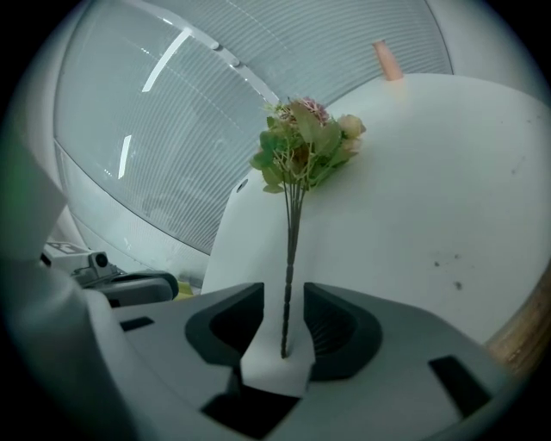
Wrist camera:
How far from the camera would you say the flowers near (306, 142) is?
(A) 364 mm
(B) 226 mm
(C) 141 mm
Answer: (C)
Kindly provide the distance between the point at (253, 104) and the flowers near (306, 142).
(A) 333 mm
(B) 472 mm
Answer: (B)
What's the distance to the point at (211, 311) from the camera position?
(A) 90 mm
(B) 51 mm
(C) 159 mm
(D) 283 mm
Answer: (B)
